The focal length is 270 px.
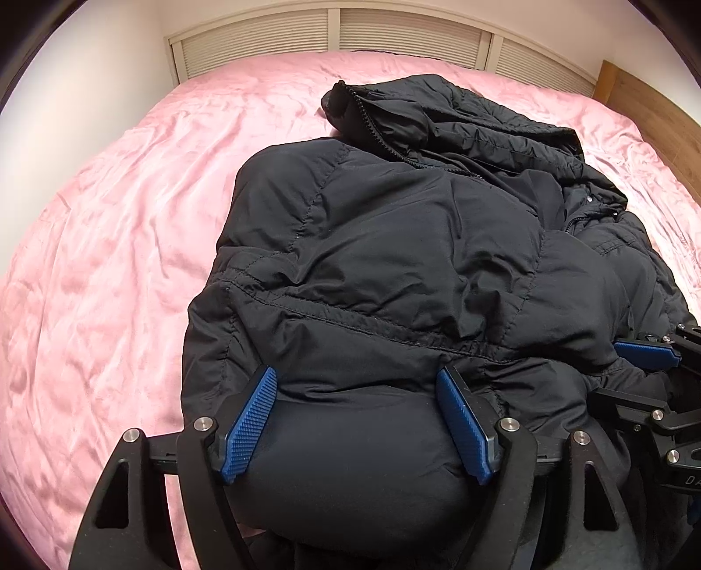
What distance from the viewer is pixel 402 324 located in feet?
0.365

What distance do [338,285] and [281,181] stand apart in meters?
0.081

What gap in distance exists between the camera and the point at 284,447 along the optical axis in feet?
0.265

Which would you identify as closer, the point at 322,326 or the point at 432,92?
the point at 322,326

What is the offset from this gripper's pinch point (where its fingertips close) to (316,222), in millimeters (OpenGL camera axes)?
(-21, 75, -8)

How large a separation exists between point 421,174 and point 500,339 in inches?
3.58

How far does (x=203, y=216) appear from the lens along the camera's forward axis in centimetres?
21.3

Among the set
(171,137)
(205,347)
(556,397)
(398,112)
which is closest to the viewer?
(556,397)

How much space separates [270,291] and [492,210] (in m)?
0.118

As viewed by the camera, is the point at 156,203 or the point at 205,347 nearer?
the point at 205,347

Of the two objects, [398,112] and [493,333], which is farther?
[398,112]

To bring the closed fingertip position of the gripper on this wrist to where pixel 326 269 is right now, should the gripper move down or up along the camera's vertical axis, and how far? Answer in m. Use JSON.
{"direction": "up", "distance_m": 0.047}

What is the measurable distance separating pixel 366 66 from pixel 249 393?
86.1 cm

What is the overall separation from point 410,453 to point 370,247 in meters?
0.084

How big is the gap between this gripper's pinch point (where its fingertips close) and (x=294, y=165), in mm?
124

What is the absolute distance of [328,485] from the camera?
69 mm

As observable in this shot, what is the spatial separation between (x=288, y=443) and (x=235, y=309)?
6.7cm

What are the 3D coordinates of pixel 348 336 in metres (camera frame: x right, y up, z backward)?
(-0.003, -0.016, -0.111)

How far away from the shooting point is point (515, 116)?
1.146ft

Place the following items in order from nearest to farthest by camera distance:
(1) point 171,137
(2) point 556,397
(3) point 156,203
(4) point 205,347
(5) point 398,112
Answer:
1. (2) point 556,397
2. (4) point 205,347
3. (5) point 398,112
4. (3) point 156,203
5. (1) point 171,137

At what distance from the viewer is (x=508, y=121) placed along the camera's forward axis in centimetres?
34.9

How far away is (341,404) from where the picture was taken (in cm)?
10.5

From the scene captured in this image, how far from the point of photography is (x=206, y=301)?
12.3cm

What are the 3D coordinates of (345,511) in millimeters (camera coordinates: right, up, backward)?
(-4, -64, -62)

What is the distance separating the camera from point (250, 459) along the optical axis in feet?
0.237

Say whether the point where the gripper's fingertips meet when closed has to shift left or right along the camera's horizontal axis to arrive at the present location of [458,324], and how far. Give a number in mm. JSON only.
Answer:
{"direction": "right", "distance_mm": 43}

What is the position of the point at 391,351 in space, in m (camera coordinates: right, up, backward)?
(0.014, -0.022, -0.108)
